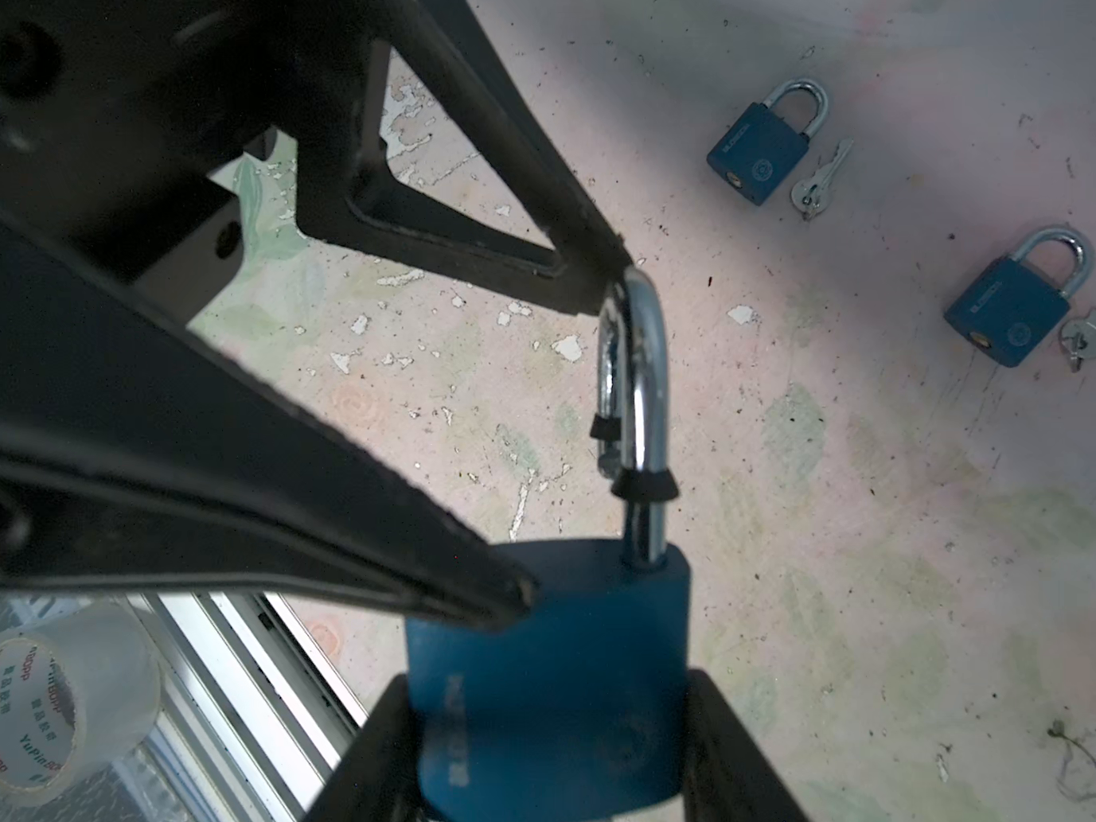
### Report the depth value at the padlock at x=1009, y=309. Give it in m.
The distance from the camera to the padlock at x=1009, y=309 is 0.254 metres.

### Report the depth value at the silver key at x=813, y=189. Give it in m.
The distance from the camera to the silver key at x=813, y=189 is 0.277 metres.

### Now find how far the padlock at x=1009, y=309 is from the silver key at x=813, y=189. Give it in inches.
The actual distance between the silver key at x=813, y=189 and the padlock at x=1009, y=309 is close to 4.1 inches.

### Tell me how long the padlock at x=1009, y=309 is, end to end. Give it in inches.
Physically, the padlock at x=1009, y=309 is about 2.8 inches in length.

